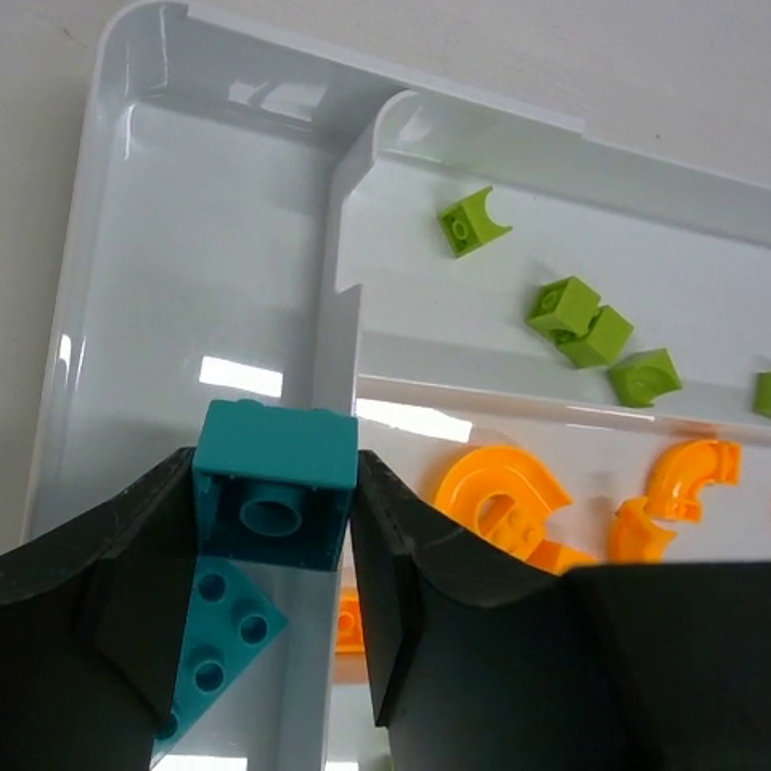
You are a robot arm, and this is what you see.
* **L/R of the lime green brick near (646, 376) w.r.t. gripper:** Right.
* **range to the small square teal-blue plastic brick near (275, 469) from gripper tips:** 0.9 inches.
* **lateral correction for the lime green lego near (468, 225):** Right.
